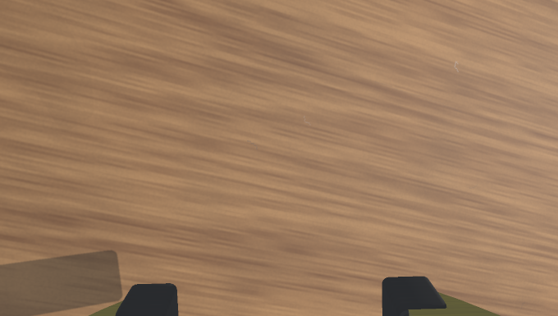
pixel <6, 102> z distance from camera: 161 millimetres
estimated depth of pixel <509, 139>: 215 millimetres
depth at pixel <253, 212>: 186 millimetres
pixel <61, 227> z distance from camera: 168 millimetres
distance camera to pixel <232, 75>: 181 millimetres
range to pixel <18, 269>: 166 millimetres
camera depth of pixel <81, 203>: 170 millimetres
